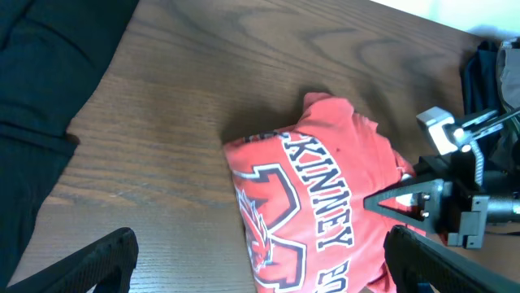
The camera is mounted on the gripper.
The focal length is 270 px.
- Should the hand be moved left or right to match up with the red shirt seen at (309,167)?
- Going by the photo, right.
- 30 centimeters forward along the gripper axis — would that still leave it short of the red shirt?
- Nope.
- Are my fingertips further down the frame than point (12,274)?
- Nope.
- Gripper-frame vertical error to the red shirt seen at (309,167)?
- Go 6.7 centimeters down.
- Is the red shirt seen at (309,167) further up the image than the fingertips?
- Yep.
